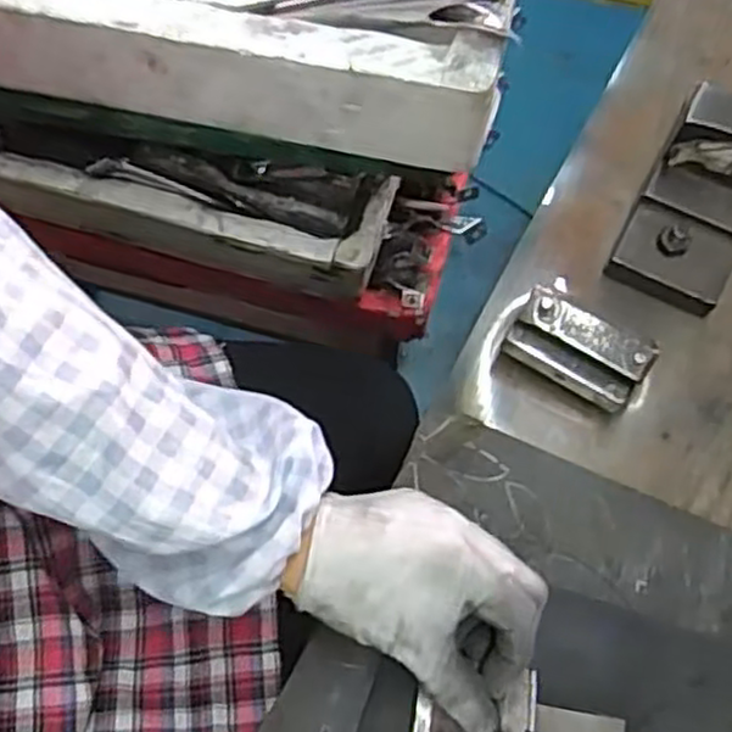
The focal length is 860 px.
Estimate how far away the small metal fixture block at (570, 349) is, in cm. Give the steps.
Edge pixels: (516, 316), (641, 384)
Real size: about 7.6 cm
Size in pixels = sqrt((641 - 516)^2 + (384 - 316)^2) = 142 px
Distance from the camera = focal length * real size / size in pixels = 860 * 7.6 / 142 = 46.0 cm
